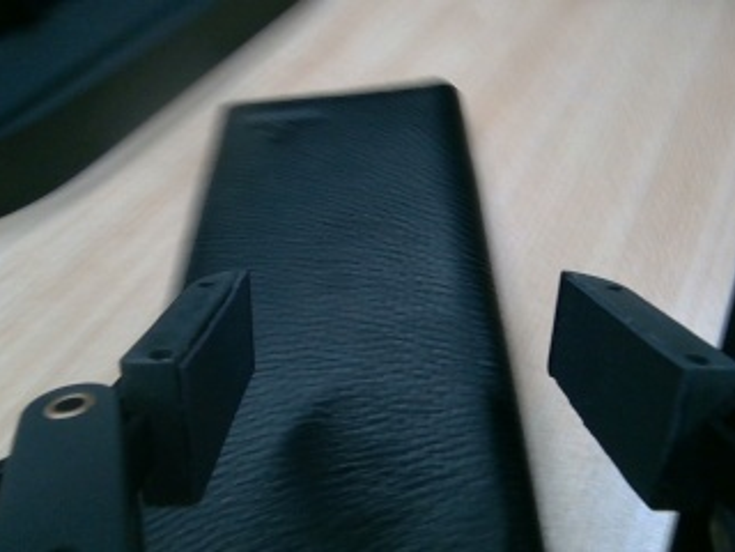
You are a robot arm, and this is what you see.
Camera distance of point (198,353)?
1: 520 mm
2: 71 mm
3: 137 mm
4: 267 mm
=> 2: 71 mm
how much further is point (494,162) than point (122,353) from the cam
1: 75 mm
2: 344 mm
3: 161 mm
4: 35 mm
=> 4: 35 mm
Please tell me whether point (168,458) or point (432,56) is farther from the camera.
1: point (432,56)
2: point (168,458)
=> 1: point (432,56)
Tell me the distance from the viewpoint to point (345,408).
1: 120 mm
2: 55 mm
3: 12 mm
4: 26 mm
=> 1: 120 mm
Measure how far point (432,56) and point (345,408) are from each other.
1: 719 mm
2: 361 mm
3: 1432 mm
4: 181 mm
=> 4: 181 mm
